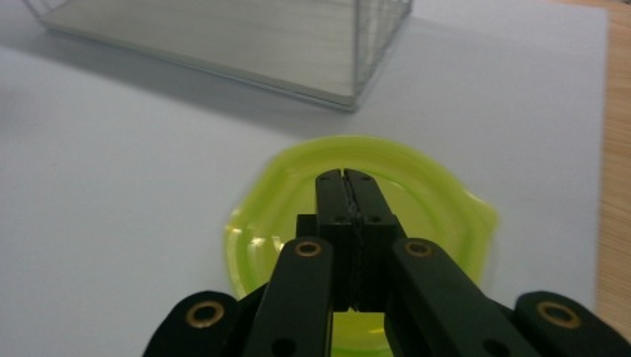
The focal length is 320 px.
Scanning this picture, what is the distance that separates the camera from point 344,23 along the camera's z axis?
0.31m

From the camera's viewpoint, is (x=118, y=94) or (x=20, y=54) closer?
(x=118, y=94)

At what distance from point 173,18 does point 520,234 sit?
1.225 ft

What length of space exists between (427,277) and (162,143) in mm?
250

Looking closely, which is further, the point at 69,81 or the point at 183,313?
the point at 69,81

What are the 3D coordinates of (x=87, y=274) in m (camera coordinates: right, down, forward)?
(-0.144, 0.061, 0.203)

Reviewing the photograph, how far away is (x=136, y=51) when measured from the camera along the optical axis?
331 mm

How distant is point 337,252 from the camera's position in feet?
0.26

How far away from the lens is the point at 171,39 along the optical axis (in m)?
0.32

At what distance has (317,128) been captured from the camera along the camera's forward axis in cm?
25.5

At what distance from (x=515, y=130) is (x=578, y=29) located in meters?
0.16

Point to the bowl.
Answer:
[423, 185]

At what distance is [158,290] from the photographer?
0.632 feet

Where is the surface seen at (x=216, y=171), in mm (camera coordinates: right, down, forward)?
(-73, -5, 239)

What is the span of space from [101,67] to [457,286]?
1.267 ft

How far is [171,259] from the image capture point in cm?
20.3

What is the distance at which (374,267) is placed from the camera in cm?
7.8

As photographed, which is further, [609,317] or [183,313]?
[609,317]
